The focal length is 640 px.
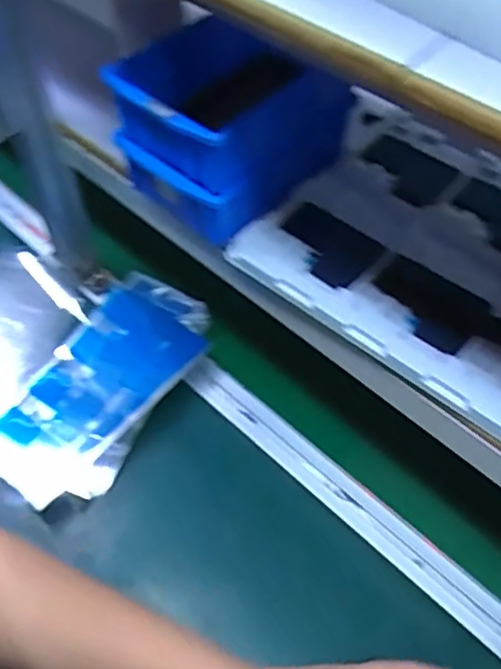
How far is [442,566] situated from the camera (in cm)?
63.9

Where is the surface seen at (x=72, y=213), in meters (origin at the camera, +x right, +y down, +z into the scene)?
(-0.223, -0.152, 0.793)

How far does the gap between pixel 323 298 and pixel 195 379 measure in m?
0.255

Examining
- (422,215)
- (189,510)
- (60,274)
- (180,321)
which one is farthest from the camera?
(60,274)

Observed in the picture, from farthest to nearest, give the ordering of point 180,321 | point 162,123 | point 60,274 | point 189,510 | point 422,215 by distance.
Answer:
point 60,274
point 180,321
point 189,510
point 422,215
point 162,123

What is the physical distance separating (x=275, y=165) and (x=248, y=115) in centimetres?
6.6

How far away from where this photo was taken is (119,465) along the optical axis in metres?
0.682

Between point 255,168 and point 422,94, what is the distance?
271 millimetres

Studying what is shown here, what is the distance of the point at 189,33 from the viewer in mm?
547

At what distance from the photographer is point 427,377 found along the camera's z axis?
477mm

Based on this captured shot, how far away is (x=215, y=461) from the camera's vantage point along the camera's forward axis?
2.298ft

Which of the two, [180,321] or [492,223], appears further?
[180,321]

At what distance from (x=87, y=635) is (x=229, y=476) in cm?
32.1

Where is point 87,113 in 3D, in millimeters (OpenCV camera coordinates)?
(-193, -262, 749)

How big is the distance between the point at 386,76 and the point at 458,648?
528 mm

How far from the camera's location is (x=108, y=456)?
67.2 centimetres

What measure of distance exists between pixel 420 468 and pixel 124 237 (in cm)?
46.3

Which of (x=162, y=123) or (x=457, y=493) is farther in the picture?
(x=457, y=493)

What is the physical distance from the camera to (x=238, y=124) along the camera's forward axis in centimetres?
48.9

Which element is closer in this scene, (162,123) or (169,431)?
(162,123)

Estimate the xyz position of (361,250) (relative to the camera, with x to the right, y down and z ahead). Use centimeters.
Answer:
(9.4, -7.1, 54.5)

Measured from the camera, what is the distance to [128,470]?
683 mm

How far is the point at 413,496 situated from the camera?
81.3cm
